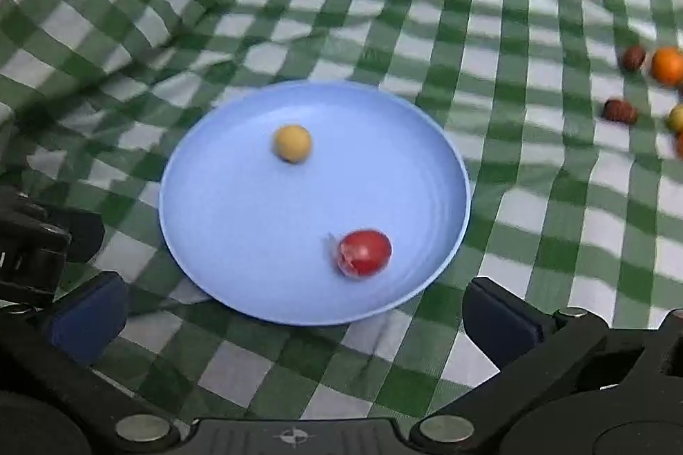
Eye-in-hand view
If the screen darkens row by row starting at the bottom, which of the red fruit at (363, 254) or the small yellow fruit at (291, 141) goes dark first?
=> the red fruit
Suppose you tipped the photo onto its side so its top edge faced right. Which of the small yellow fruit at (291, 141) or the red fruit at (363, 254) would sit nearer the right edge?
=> the small yellow fruit
